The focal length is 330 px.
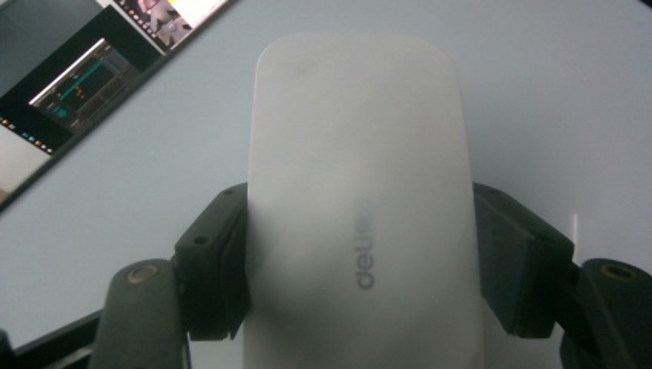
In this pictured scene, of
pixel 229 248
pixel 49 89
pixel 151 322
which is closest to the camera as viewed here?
pixel 151 322

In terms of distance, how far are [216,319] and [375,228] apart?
4.4 centimetres

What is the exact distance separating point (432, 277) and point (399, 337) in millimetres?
17

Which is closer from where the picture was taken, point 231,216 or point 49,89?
point 231,216

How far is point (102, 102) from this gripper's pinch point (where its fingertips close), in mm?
1671

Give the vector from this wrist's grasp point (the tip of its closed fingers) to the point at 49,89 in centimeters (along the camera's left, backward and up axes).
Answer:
(111.1, -120.6, 38.6)

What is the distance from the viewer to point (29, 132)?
4.361ft

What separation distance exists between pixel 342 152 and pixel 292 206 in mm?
19

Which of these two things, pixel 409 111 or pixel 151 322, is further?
pixel 409 111

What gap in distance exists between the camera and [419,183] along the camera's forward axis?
8.9cm

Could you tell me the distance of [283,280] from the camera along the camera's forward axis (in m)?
0.09

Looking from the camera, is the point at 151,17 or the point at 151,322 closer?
the point at 151,322

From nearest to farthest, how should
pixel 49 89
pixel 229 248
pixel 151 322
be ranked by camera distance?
pixel 151 322 → pixel 229 248 → pixel 49 89

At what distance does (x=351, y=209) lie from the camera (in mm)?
87

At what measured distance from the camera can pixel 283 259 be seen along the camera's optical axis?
86mm

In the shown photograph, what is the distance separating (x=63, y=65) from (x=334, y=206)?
66.37 inches

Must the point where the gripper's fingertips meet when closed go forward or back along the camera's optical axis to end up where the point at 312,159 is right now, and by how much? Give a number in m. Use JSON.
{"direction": "back", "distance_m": 0.024}

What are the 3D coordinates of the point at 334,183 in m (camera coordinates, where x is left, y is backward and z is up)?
(-0.002, -0.088, 0.000)

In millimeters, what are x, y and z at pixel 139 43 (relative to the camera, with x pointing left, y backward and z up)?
(808, -1431, 609)

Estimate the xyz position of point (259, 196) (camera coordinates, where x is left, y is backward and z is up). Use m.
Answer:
(0.018, -0.088, -0.003)

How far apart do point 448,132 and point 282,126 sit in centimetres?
4.6

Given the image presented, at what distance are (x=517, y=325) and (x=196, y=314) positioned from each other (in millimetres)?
71

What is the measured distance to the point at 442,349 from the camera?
0.08 m

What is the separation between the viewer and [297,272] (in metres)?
0.09

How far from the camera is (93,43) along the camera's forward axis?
1347mm

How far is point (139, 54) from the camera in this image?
1443 mm

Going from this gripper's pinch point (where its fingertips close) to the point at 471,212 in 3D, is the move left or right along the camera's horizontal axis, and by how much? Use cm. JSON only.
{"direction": "right", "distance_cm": 2.9}
